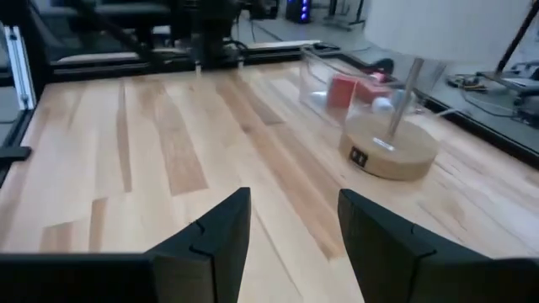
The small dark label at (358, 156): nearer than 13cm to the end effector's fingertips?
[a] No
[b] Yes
a

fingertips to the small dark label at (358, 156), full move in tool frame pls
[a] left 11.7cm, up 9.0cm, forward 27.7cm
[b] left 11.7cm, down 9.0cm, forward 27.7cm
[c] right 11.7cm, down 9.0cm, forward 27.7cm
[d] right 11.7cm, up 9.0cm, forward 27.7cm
c

